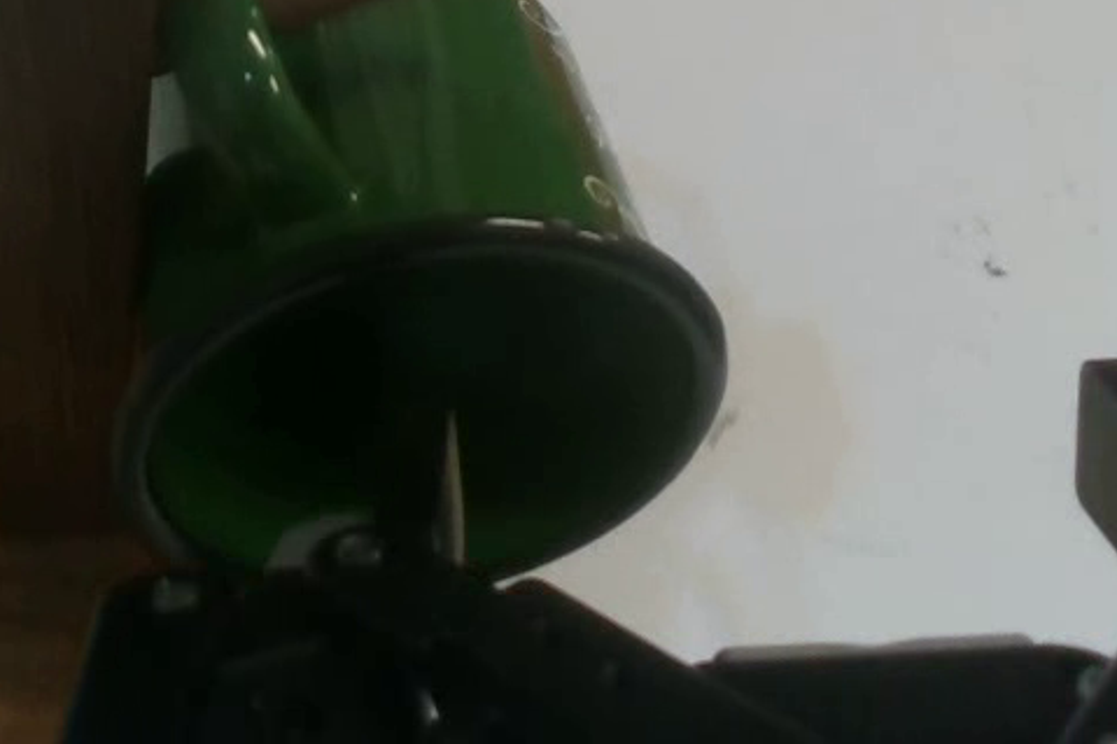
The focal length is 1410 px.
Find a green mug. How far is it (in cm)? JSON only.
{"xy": [395, 220], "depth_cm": 18.2}
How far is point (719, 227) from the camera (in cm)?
37.5
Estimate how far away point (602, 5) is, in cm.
42.0
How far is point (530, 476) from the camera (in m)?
0.234
